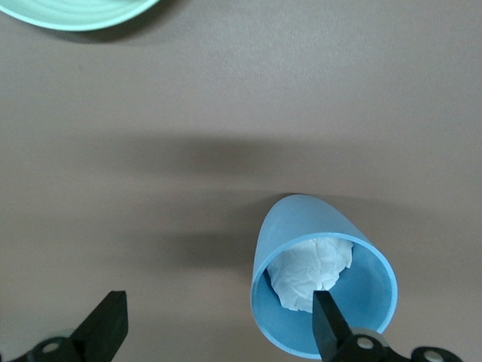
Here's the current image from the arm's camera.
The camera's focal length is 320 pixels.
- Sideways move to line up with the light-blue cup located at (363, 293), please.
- Right 9 cm.
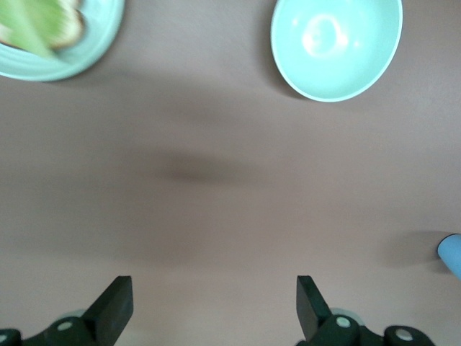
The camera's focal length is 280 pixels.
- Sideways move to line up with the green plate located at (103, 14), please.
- Left 12 cm.
